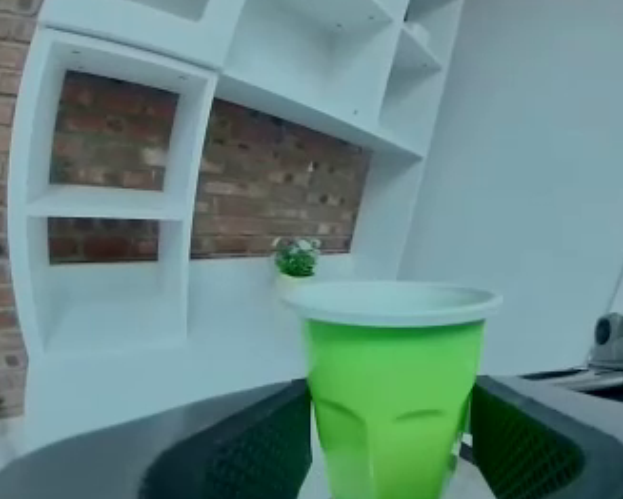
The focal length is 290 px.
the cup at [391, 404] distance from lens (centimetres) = 7
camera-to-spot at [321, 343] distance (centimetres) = 8
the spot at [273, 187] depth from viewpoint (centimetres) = 97
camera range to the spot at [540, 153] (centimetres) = 79
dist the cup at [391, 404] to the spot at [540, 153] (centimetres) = 114
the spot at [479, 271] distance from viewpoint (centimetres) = 98
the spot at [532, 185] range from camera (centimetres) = 82
